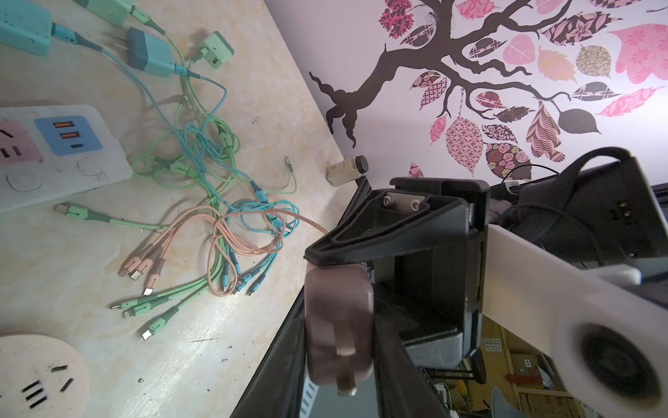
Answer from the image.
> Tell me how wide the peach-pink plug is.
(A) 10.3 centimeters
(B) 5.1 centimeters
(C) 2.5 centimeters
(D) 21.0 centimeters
C
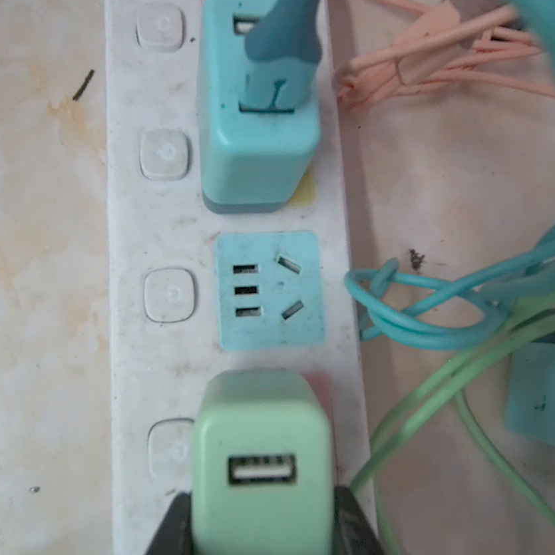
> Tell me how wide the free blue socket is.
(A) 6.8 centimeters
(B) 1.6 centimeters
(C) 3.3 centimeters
C
